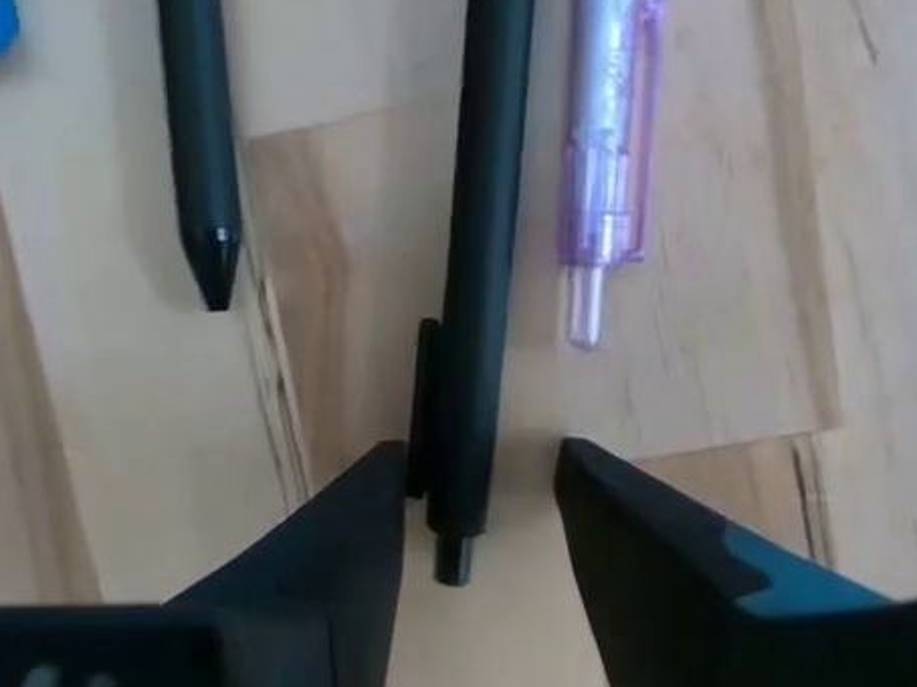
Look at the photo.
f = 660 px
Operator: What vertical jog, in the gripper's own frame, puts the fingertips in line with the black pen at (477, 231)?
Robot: 3.8cm up.
